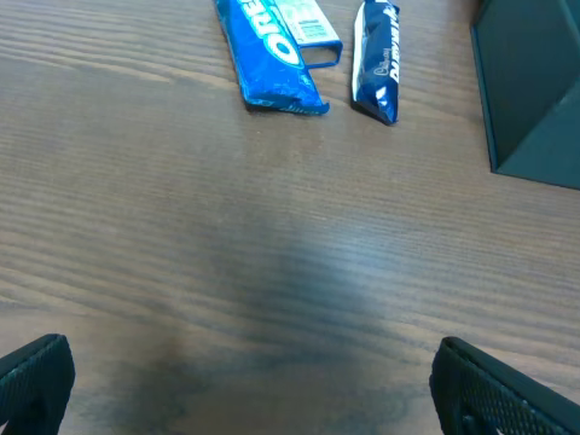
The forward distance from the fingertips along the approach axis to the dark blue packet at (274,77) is 0.196 m.
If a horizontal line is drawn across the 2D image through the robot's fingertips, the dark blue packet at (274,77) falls above it.
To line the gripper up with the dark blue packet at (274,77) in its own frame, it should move 0.017 m right and 0.042 m up.
